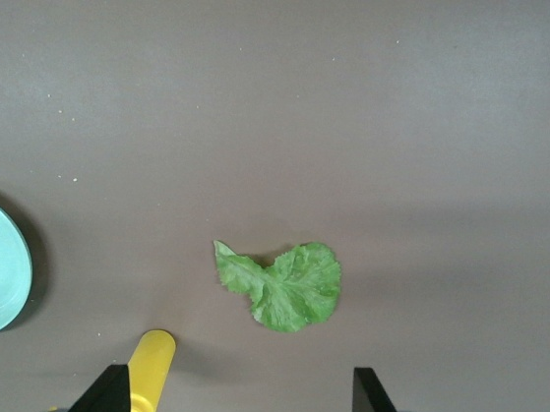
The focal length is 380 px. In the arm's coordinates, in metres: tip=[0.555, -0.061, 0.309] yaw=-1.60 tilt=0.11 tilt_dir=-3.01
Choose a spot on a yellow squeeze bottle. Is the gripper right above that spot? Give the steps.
Yellow squeeze bottle: at (151, 361)
Going straight down, the gripper lands at: (254, 230)
Gap right in the picture ~ -0.120 m
Gap up in the picture ~ -0.139 m
Picture right, in the arm's axes = (cos(yaw), sin(yaw)) = (cos(-1.60), sin(-1.60)) = (-0.029, -1.000)
Picture up, in the arm's axes = (-sin(yaw), cos(yaw)) = (1.000, -0.029)
Move = gap right * picture right + gap up * picture up = -0.120 * (-0.029, -1.000) + (-0.139) * (1.000, -0.029) = (-0.136, 0.124) m
Goal = tip + move = (0.555, -0.061) + (-0.136, 0.124) = (0.419, 0.063) m
Length of the move = sqrt((-0.136)**2 + 0.124**2) = 0.184 m
Lined up (within 0.02 m)? 0.184 >= 0.02, so no
